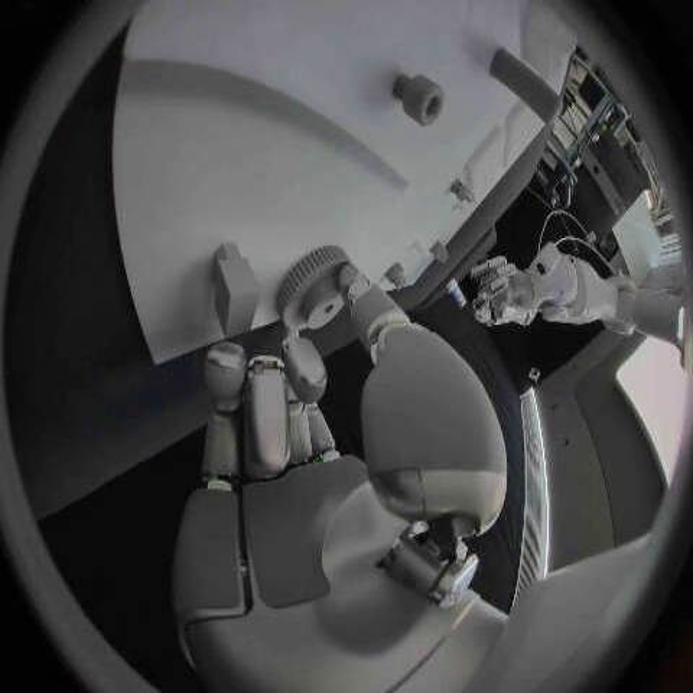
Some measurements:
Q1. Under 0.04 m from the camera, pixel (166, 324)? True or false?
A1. false

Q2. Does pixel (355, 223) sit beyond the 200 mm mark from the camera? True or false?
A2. false

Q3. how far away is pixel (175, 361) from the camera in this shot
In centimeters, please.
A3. 10.2

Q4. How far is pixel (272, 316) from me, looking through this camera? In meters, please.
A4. 0.137

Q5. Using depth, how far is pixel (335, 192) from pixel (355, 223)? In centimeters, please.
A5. 3.1

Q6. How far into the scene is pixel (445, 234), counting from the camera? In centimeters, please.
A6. 25.1

